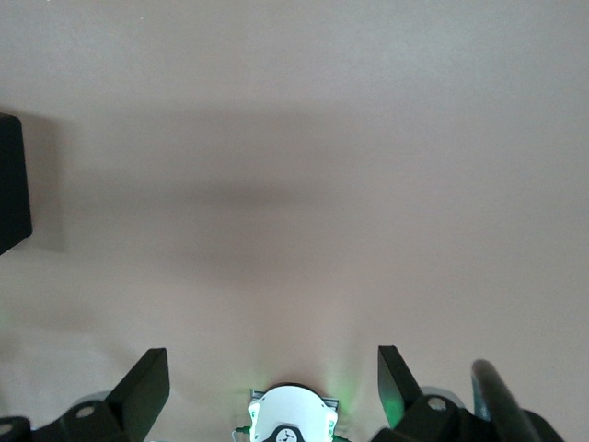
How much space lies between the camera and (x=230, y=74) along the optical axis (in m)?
0.528

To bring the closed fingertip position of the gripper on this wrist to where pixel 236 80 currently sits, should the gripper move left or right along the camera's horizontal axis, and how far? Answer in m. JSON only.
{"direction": "left", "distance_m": 0.079}

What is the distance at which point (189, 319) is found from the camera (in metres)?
0.708

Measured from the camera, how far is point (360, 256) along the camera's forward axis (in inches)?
24.12

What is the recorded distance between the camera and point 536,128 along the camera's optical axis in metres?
0.506

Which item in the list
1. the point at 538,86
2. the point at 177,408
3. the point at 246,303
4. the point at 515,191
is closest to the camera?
the point at 538,86

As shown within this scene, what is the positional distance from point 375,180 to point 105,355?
0.683 meters

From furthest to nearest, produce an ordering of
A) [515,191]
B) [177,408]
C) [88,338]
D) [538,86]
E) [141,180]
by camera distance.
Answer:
1. [177,408]
2. [88,338]
3. [141,180]
4. [515,191]
5. [538,86]

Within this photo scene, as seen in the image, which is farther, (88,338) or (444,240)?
(88,338)

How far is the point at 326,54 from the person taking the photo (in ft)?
1.652

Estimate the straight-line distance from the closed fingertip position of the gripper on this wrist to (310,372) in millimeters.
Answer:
612

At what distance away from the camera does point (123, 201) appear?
24.73 inches

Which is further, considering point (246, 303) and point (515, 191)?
point (246, 303)

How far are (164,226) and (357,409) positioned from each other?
21.33 inches

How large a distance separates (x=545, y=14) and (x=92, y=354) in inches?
39.57

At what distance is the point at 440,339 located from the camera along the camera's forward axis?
0.655 meters

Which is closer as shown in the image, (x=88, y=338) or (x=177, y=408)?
(x=88, y=338)

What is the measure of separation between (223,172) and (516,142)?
0.449 metres

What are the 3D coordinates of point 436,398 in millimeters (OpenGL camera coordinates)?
(42, -53, -106)

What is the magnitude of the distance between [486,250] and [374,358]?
0.293 meters

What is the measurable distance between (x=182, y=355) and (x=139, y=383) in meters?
0.690

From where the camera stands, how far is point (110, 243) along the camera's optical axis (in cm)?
66.3

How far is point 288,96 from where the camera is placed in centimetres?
53.0

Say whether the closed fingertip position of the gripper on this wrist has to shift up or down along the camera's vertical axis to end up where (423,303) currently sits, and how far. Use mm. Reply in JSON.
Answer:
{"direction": "down", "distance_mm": 84}

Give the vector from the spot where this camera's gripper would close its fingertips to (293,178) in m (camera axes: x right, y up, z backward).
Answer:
(0.005, 0.131, -0.412)

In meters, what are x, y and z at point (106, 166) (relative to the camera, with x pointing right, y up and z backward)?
(-0.327, 0.097, -0.607)

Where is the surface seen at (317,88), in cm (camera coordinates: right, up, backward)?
(3.1, 19.6, -52.2)
